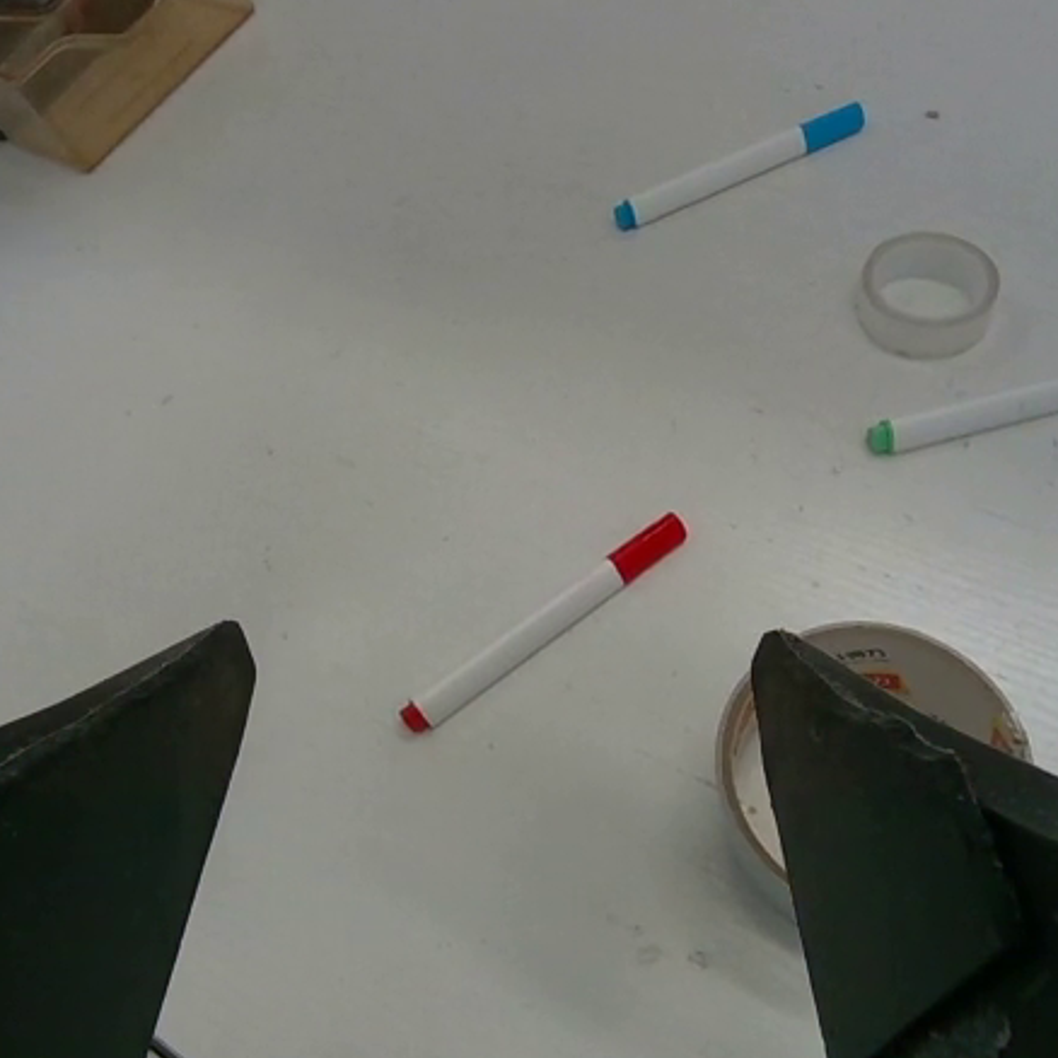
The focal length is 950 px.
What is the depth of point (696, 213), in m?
0.431
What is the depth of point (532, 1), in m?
0.530
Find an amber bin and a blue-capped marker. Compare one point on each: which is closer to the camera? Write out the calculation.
Amber bin: at (64, 76), depth ≈ 50.1 cm
Blue-capped marker: at (846, 121), depth ≈ 43.0 cm
Compare the depths: 43.0 < 50.1
Answer: blue-capped marker
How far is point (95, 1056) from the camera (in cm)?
9.9
